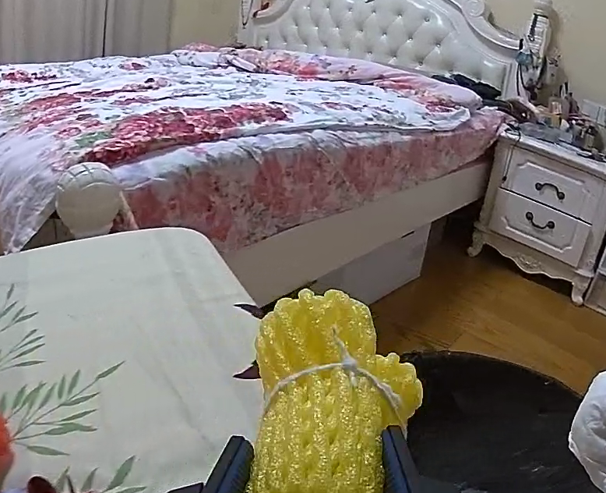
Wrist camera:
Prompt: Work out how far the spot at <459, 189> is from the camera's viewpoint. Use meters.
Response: 1.673m

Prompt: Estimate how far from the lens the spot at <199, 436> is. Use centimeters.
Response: 22.8cm

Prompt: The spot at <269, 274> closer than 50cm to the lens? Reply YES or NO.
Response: NO

